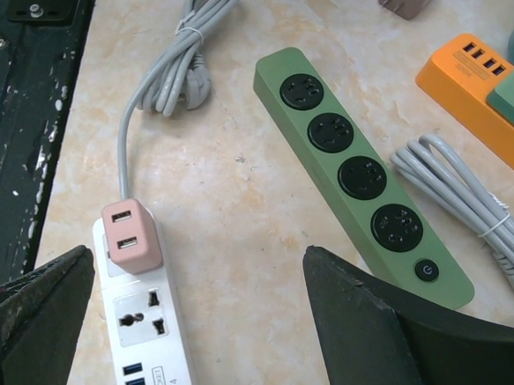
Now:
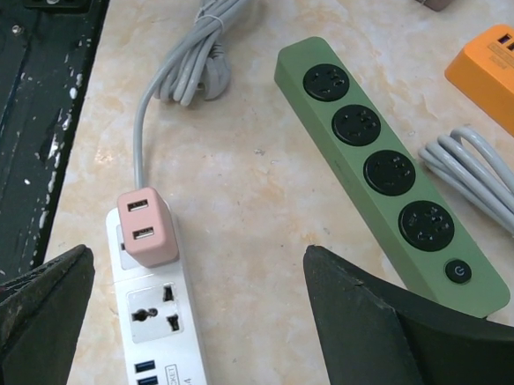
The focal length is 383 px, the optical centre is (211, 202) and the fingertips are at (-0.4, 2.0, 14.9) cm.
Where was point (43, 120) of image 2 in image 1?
[30, 132]
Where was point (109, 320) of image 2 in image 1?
[98, 325]
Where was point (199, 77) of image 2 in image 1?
[180, 88]
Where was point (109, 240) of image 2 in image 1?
[96, 249]
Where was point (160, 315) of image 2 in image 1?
[146, 320]
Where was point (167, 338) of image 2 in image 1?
[154, 341]
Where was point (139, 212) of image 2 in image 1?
[123, 223]
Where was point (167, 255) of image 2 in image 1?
[151, 262]
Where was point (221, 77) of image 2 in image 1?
[201, 87]
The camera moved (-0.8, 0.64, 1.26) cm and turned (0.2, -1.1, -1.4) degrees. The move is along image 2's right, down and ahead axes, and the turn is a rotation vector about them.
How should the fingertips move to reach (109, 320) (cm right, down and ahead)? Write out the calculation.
Same point in image 1: (98, 325)
Lens distortion: small
With the camera's turn undone = (98, 325) rotated by (-0.2, 1.1, 1.4) degrees = (103, 323)
Disparity in x = 103 - 109 = -6 px, too small to triangulate
Depth by eye ~ 28.1 cm
Right of the camera = (x - centre x) * depth / focal length = (109 - 211) * 28.1 / 383 = -7.5 cm
Down from the camera = (y - centre y) * depth / focal length = (320 - 202) * 28.1 / 383 = 8.7 cm
Offset = (right, down, depth) - fingertips = (-7.5, 8.7, 28.1) - (-0.4, 2.0, 14.9) = (-7.1, 6.7, 13.2) cm
Is that point where the fingertips would close? no
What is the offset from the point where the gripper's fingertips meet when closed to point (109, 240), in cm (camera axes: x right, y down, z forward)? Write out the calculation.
Same point in image 1: (96, 249)
Lens distortion: small
With the camera's turn undone = (96, 249) rotated by (-0.2, 1.1, 1.4) degrees = (103, 247)
Disparity in y = 247 - 240 = 7 px, too small to triangulate
Depth by eye ~ 27.2 cm
Right of the camera = (x - centre x) * depth / focal length = (109 - 211) * 27.2 / 383 = -7.2 cm
Down from the camera = (y - centre y) * depth / focal length = (240 - 202) * 27.2 / 383 = 2.7 cm
Offset = (right, down, depth) - fingertips = (-7.2, 2.7, 27.2) - (-0.4, 2.0, 14.9) = (-6.8, 0.7, 12.3) cm
Is that point where the fingertips would close? no
